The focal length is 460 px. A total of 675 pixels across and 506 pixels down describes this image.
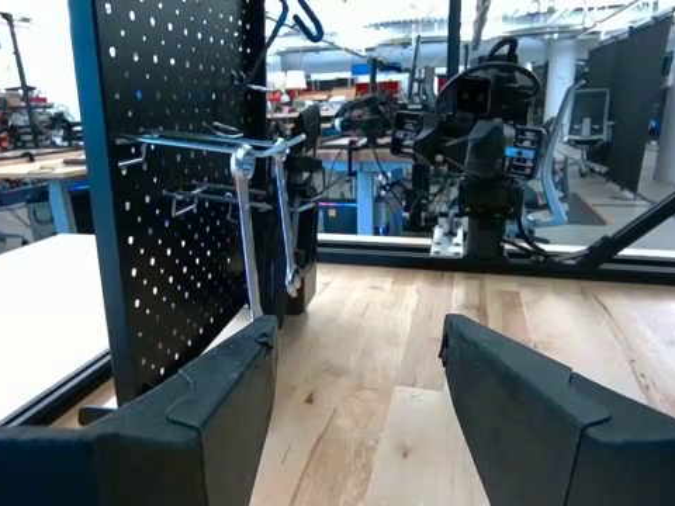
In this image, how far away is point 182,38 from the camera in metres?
0.369

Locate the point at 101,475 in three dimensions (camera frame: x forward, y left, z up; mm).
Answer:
(35, 19, -18)

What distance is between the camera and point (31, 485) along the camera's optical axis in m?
0.035

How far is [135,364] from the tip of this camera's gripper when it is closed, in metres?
0.261

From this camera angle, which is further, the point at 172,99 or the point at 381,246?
the point at 381,246

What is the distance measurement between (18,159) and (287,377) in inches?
128.82

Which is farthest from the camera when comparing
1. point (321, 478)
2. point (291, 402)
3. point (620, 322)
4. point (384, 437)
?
point (620, 322)

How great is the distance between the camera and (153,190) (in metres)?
0.343

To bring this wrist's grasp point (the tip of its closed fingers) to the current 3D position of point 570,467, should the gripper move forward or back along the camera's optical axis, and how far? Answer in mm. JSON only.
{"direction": "back", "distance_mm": 48}

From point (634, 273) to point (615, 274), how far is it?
0.025 metres

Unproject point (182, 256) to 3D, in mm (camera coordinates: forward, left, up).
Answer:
(392, 135, -3)

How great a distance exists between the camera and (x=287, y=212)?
0.329 metres

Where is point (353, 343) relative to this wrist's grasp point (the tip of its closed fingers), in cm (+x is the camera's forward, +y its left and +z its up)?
(39.2, -1.0, -8.0)

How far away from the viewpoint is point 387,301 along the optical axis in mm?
609

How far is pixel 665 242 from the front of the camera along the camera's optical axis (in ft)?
9.877

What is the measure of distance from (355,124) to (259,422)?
2201mm

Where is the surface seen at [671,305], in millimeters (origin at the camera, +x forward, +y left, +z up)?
(573, -415, -66)

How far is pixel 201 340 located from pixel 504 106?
427 mm

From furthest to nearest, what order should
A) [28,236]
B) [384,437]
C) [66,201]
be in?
[28,236] → [66,201] → [384,437]

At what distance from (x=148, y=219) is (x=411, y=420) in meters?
0.263

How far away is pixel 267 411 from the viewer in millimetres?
93

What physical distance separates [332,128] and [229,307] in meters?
1.836

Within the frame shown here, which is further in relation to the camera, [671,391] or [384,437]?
[671,391]

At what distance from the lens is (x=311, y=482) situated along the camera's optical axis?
0.315 meters

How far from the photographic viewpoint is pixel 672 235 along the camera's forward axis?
3160 millimetres

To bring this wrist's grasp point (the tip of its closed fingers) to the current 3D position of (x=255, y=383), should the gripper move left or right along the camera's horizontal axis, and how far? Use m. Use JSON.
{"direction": "left", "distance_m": 0.022}

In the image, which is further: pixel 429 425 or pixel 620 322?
pixel 620 322
